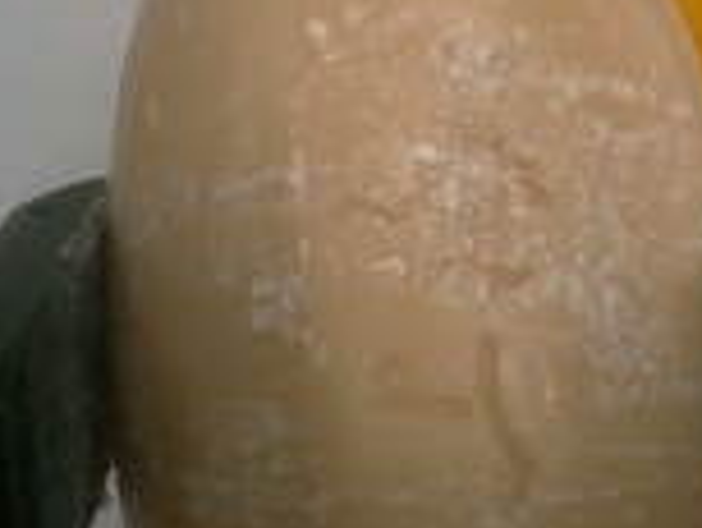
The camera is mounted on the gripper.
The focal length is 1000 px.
1. If you stretched a string from the spot at pixel [640, 144] straight to the spot at pixel [373, 429], how long would it be? No need to be exact.
About 0.03 m.
2. Estimate how far from the lens the spot at pixel [488, 236] is. No need to be exact.
About 0.07 m.
3. I want to know how far the spot at pixel [190, 498] is from the spot at pixel [488, 236]. No need to be exact.
About 0.03 m.
